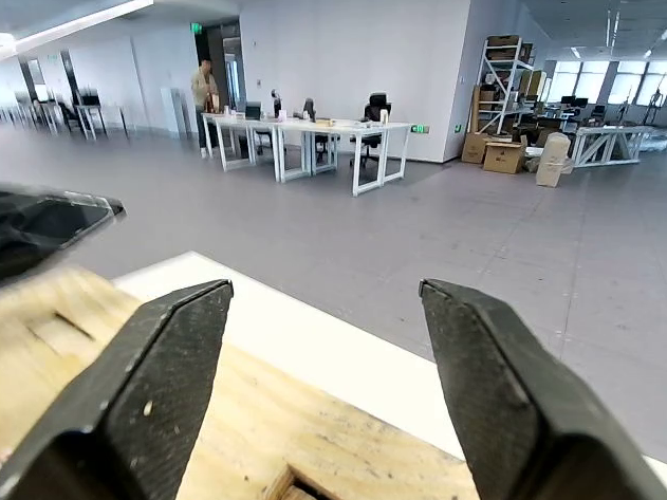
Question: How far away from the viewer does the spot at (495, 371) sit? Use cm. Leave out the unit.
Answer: 6

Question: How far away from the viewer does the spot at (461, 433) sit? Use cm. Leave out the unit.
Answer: 7

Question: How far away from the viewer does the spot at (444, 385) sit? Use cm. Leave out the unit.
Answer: 8

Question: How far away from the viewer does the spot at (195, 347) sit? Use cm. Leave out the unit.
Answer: 7

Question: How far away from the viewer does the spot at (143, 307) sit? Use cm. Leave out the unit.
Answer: 7

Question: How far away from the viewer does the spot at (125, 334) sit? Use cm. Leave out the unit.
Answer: 6

